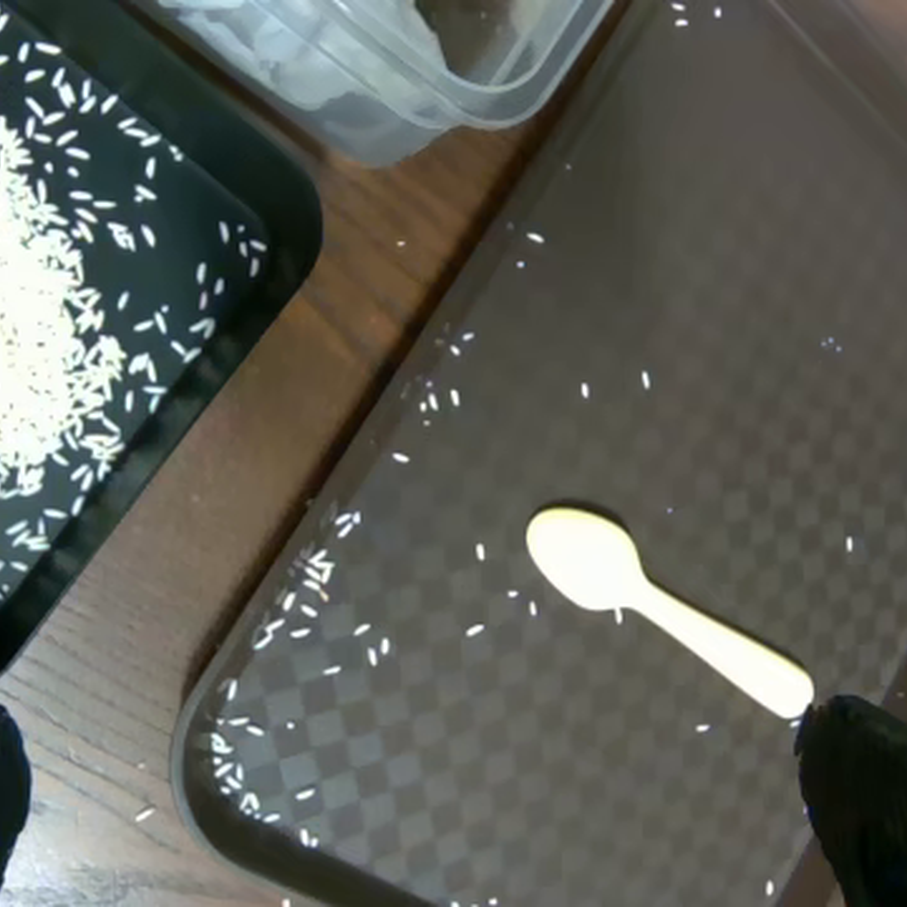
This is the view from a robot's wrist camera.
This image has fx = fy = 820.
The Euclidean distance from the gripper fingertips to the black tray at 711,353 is 284 millimeters.
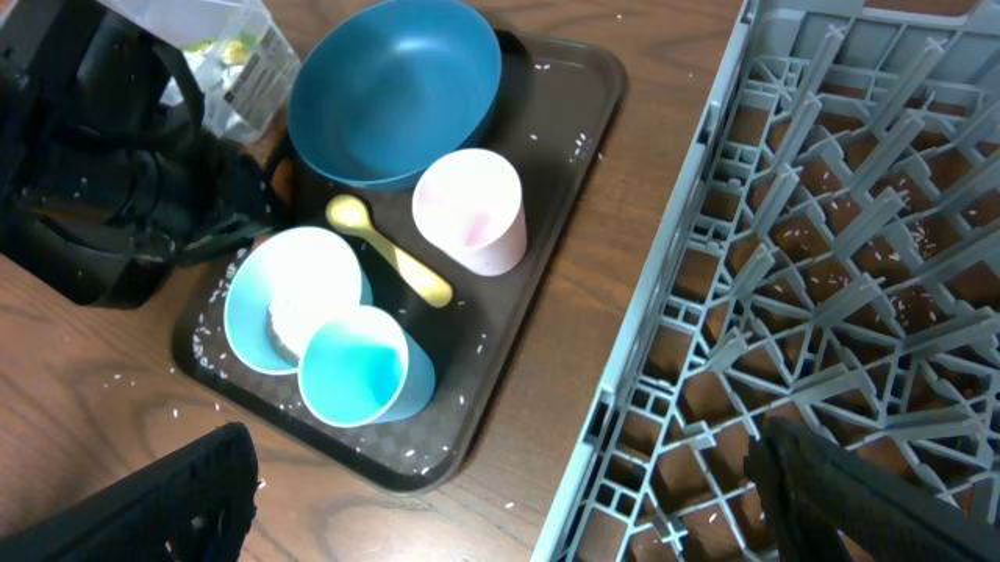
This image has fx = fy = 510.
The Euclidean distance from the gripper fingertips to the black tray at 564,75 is 434 millimeters.
